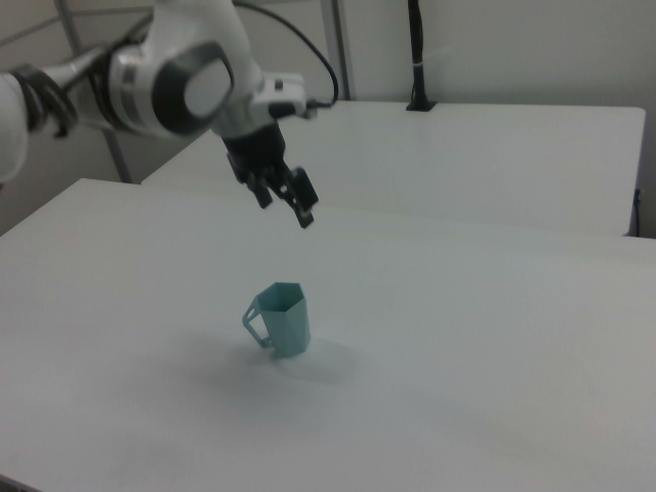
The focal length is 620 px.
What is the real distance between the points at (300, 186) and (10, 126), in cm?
38.5
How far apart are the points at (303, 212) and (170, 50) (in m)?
0.292
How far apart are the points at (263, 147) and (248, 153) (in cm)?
2.1
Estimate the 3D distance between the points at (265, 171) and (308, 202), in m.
0.070
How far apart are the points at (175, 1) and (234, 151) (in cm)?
20.1
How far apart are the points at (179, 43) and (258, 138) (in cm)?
16.7
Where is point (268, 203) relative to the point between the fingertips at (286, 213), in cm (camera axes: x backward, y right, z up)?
-2.7, -2.9, 1.7
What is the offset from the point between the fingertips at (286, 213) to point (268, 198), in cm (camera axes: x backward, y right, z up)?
-2.3, -2.9, 2.4
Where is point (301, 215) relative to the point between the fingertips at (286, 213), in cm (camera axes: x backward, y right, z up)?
5.0, 2.5, -0.5
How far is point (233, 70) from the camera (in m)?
0.703
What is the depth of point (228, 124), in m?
0.750
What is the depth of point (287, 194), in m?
0.834
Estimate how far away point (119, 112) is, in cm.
66.8
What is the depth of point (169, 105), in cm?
63.4
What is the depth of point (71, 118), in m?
0.675
